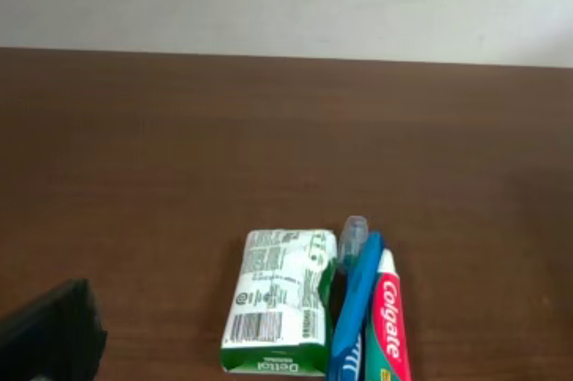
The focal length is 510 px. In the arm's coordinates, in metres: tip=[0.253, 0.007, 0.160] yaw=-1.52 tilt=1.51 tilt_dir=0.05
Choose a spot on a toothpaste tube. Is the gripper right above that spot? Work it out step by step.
Toothpaste tube: at (386, 364)
Going straight down, the gripper lands: below the picture
Offset right in the picture ≈ 0.023 m
Offset up in the picture ≈ 0.093 m
Picture right, in the arm's axes = (cos(yaw), sin(yaw)) = (cos(-1.52), sin(-1.52)) = (0.051, -0.999)
Picture up, in the arm's axes = (-sin(yaw), cos(yaw)) = (0.999, 0.051)
Move = offset right × picture right + offset up × picture up = 0.023 × (0.051, -0.999) + 0.093 × (0.999, 0.051) = (0.094, -0.018) m
Goal = tip + move = (0.253, 0.007) + (0.094, -0.018) = (0.347, -0.011) m
Distance to move = √(0.094² + (-0.018)²) = 0.096 m
Lined up (within 0.02 m)? 0.096 ≥ 0.02, so no
